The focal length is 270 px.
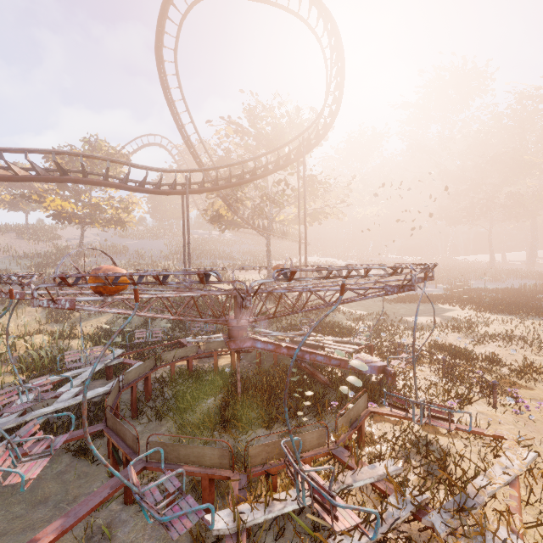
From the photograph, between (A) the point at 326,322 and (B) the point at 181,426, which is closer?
(B) the point at 181,426

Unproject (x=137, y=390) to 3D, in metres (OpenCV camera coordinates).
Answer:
(-4.56, 4.07, 9.27)

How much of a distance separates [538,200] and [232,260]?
53294 millimetres

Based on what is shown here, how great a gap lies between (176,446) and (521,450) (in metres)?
5.97

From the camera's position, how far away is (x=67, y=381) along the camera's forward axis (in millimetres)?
9641

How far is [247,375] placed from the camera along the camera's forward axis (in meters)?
9.81

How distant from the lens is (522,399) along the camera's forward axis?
24.4 feet

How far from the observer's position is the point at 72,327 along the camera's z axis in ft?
57.3

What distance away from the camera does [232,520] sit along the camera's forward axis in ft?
11.7

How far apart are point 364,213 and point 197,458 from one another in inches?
2525

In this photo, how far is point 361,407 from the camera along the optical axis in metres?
6.03

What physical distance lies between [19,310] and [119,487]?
2361cm

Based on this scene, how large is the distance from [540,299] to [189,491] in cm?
2904

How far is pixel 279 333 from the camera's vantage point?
1279 cm

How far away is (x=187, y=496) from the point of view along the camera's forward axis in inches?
129

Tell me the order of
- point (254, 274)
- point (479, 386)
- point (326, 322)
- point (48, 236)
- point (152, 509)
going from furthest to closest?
1. point (48, 236)
2. point (254, 274)
3. point (326, 322)
4. point (479, 386)
5. point (152, 509)

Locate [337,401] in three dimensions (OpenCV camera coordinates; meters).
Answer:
(1.79, 3.54, 7.37)

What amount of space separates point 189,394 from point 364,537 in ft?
22.8

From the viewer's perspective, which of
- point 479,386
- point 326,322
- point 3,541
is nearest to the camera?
point 3,541

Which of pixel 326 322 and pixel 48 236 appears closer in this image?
pixel 326 322

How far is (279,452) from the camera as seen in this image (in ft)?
15.4

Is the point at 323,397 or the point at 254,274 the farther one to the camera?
the point at 254,274

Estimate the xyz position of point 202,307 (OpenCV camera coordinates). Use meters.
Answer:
(-5.01, 2.61, 19.66)
